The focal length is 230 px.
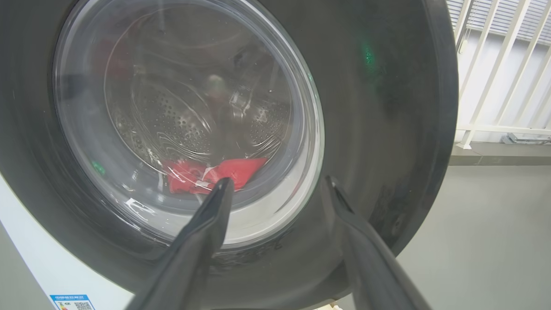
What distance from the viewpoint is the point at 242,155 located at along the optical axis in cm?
39.9

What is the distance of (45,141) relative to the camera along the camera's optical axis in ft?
0.910

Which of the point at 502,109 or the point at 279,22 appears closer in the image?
the point at 279,22

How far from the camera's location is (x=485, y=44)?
4.303 feet

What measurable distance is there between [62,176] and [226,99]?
0.815 ft

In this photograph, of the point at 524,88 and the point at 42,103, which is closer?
the point at 42,103

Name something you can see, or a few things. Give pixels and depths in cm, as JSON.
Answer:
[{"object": "red clothes", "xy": [232, 170], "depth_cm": 40.6}]

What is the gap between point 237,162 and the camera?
40.4 centimetres

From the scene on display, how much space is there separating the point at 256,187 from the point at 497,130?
2.036 m

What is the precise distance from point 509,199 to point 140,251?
5.298 ft

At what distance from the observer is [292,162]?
0.362 m

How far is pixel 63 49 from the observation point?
0.256 meters

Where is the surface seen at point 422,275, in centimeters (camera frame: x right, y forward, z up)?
(45.4, 66.5, -37.1)

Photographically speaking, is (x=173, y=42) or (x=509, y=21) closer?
(x=173, y=42)

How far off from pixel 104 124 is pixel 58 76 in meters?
0.082

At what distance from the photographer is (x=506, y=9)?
1.203 m

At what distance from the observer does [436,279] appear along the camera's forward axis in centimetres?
65.0

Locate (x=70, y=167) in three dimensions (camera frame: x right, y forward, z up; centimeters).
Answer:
(-28.2, 30.2, -1.6)
